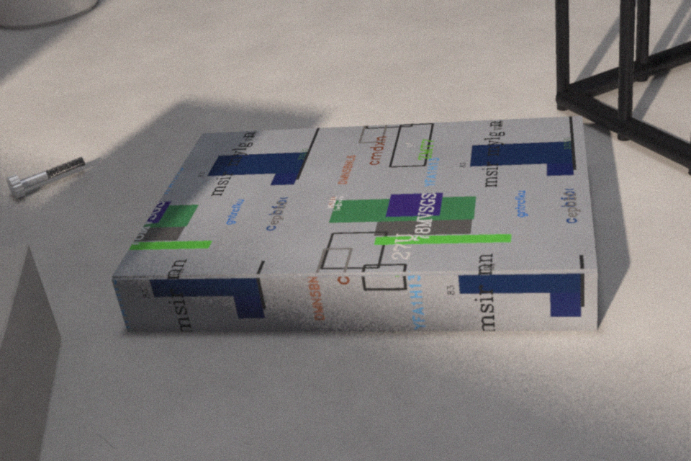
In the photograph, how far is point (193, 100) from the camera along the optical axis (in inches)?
22.09

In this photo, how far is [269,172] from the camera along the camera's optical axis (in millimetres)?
415

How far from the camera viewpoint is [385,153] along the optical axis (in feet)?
1.37

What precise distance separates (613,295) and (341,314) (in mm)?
99

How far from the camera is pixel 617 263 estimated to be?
0.37 meters

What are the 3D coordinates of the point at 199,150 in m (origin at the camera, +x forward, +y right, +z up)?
(0.443, -0.067, 0.036)

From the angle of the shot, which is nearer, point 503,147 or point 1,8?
point 503,147

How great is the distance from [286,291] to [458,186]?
0.09 meters

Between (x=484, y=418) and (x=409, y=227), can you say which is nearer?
(x=484, y=418)

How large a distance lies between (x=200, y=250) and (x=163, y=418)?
7.0 cm

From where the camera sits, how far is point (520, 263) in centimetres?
33.3

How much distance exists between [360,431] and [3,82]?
1.388 feet

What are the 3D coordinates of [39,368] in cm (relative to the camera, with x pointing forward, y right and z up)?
(33.7, -10.6, -4.8)

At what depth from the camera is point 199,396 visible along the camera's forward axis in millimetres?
334

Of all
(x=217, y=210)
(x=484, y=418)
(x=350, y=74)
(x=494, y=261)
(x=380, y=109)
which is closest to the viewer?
(x=484, y=418)

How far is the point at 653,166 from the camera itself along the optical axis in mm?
429

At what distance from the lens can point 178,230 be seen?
0.38 m
